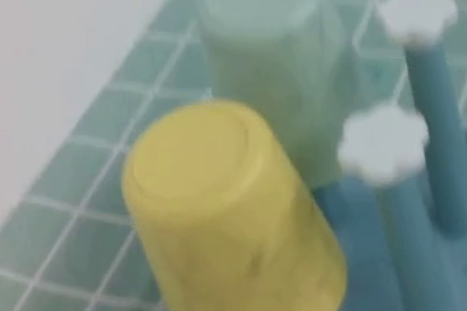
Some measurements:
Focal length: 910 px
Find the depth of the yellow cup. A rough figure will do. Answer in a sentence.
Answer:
The yellow cup sits 318 mm from the camera.
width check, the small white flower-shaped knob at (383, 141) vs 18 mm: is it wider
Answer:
Yes
